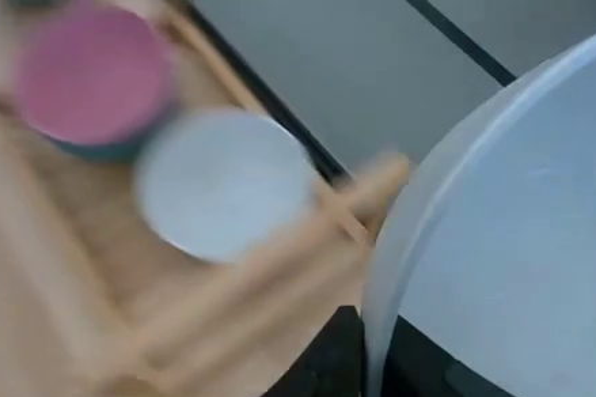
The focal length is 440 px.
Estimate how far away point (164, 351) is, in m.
0.386
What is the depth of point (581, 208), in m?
0.121
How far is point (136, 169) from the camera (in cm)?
46.8
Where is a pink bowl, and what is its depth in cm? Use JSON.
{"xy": [95, 80], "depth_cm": 44.8}
